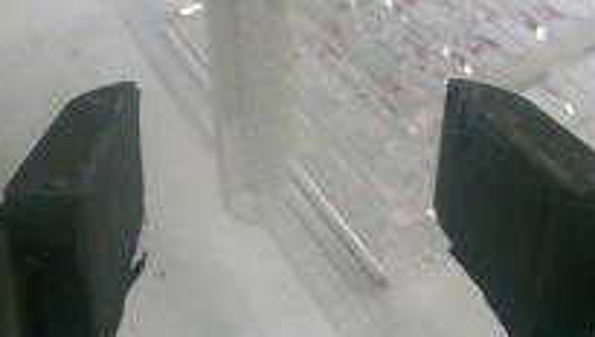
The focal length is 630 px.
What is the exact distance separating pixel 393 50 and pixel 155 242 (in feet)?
0.322

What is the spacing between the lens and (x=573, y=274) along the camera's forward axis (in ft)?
0.268

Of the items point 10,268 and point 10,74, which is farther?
point 10,74

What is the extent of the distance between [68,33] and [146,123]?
0.068 meters

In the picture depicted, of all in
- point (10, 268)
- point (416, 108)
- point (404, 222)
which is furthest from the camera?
point (404, 222)

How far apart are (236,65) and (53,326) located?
54mm

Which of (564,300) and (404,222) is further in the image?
(404,222)

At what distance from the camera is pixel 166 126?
232 mm

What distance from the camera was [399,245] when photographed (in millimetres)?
179

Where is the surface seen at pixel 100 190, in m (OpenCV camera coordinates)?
(-0.025, 0.003, 0.079)

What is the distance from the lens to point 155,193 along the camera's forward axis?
21.4cm

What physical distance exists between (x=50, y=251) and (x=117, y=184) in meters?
0.016

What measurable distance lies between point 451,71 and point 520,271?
0.074m

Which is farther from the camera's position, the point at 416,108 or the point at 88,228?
the point at 416,108

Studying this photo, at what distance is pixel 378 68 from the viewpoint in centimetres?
15.2

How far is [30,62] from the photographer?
25.3 centimetres

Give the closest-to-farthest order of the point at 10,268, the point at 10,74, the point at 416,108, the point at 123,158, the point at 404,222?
the point at 10,268, the point at 123,158, the point at 416,108, the point at 404,222, the point at 10,74

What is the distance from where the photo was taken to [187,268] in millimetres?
196

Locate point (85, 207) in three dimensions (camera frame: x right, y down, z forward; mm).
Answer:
(-25, 5, 73)

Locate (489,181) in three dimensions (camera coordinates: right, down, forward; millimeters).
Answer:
(27, 2, 93)

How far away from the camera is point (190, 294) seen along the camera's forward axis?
19.1 centimetres

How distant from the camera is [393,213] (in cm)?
16.7

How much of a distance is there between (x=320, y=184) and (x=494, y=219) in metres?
0.125
